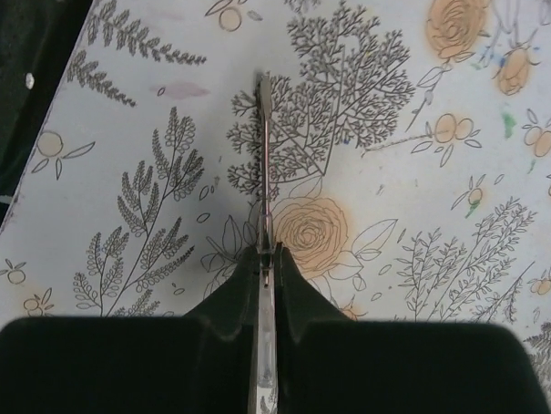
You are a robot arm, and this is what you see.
Question: Calculate the distance from the point at 468,206 to the point at 515,215. In cm, please.
Answer: 3.3 centimeters

Question: Calculate the distance from the point at 90,232 to the point at 176,71. In cm, please.
Answer: 6.6 centimeters

Question: Calculate the distance from the point at 15,294 to the point at 53,108. In cm, please.
Answer: 7.1 centimeters

Question: For this image, is the camera closer to the point at 53,108 or not, when compared with the point at 506,192? (yes/no)
Answer: yes

